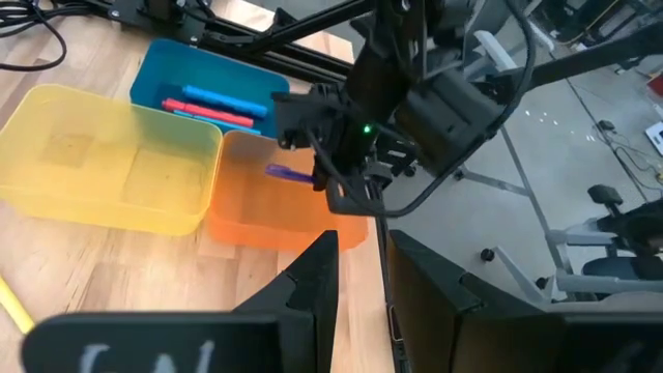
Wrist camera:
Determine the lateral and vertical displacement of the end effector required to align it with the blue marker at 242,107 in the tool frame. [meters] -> 0.146 to the left; 0.001 up
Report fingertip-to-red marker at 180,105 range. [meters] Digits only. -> 0.433
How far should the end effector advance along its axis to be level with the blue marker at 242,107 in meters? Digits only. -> 0.408
